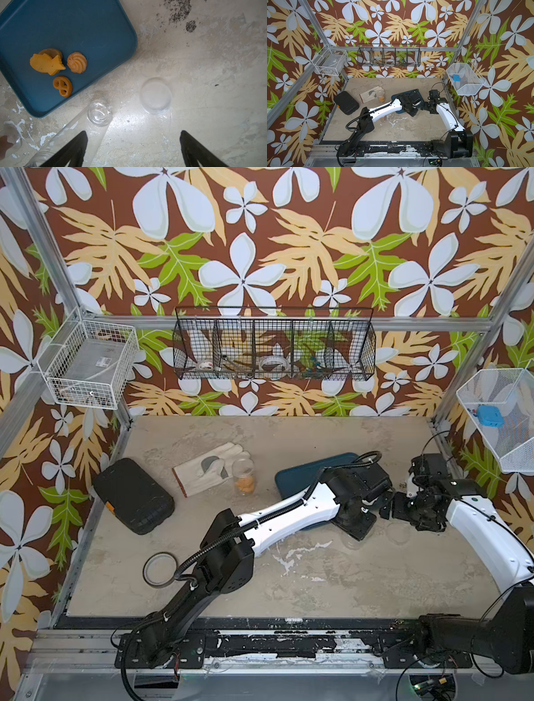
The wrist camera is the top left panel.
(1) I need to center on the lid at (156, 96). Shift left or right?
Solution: Right, I think.
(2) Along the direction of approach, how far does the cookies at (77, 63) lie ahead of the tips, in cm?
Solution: About 12.5 centimetres along the axis.
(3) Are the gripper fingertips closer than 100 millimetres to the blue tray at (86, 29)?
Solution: no
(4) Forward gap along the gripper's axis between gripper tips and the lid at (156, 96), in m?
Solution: About 0.103 metres along the axis.
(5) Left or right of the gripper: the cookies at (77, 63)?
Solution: Left for the cookies at (77, 63).
